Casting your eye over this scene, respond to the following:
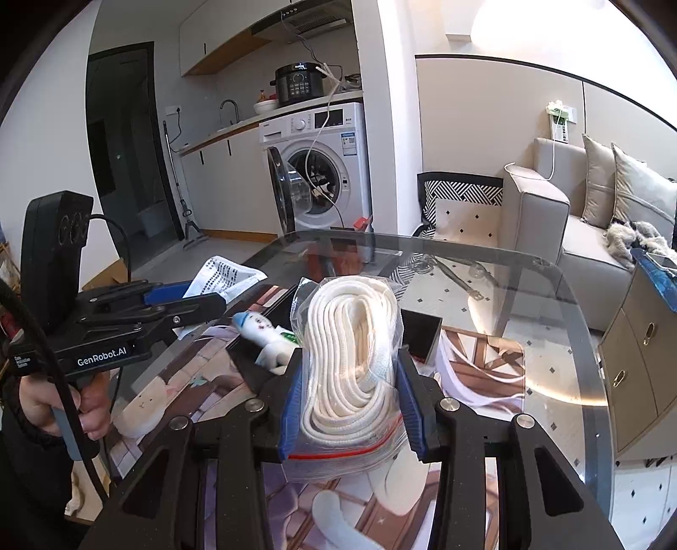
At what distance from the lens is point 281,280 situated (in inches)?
18.68

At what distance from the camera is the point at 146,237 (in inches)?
82.17

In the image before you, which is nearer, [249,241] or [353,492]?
[353,492]

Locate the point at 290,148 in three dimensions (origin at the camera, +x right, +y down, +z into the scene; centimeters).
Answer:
(-30.8, -73.7, 114.9)

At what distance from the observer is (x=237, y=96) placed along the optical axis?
1.649 meters

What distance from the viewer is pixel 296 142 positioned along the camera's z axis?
1.114 meters

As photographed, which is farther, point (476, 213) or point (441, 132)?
point (476, 213)

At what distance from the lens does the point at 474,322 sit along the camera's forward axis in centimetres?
37.0

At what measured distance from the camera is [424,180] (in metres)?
1.458

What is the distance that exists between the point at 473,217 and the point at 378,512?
1652mm

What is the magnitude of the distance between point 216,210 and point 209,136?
630 millimetres

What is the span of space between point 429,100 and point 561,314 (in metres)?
1.458

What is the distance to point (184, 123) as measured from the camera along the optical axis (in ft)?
5.248

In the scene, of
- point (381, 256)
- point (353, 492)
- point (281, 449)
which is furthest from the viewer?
point (381, 256)

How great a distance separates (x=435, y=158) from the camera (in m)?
1.391

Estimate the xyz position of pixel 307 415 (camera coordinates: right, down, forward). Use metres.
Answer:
(-0.019, 0.053, 0.104)

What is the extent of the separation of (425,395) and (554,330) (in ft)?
1.191
